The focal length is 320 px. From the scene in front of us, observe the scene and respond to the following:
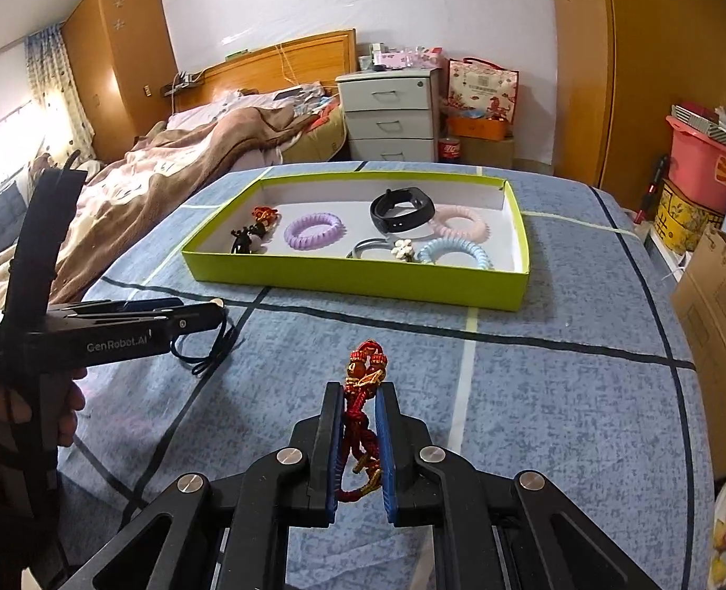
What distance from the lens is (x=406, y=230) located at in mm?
267

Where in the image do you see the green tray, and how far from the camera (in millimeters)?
(359, 282), 218 millimeters

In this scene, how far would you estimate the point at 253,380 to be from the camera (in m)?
0.183

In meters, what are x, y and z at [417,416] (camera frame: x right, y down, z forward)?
(0.028, 0.062, 0.156)

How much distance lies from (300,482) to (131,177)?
143.7cm

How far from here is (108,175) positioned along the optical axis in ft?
4.230

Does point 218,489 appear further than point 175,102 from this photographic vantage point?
No

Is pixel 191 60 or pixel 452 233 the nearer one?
pixel 452 233

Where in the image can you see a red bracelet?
(362, 422)

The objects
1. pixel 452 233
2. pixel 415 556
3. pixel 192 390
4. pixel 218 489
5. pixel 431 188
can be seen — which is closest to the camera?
pixel 218 489

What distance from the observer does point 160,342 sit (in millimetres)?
141

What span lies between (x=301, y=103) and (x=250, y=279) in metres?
1.456

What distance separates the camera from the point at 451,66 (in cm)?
122.7

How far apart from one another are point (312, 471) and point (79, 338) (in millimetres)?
125

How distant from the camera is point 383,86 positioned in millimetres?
1119

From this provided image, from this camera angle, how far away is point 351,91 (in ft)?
3.832

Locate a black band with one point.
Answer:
[402, 210]

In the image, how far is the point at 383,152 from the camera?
1.345m

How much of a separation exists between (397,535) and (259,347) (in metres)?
0.141

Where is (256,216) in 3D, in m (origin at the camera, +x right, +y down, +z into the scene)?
(-0.110, -0.083, 0.316)
